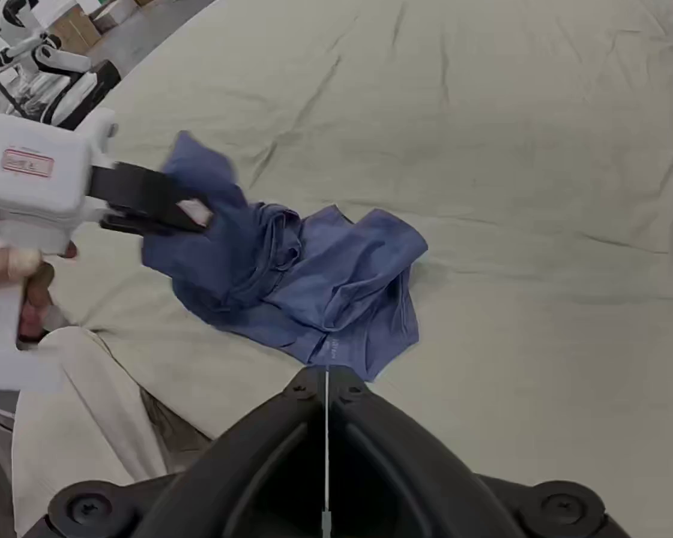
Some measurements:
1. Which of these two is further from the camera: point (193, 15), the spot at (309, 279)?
point (193, 15)
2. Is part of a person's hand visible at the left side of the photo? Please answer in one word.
Yes
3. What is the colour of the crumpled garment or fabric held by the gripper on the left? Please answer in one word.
Blue
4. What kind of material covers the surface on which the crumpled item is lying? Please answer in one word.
Fabric
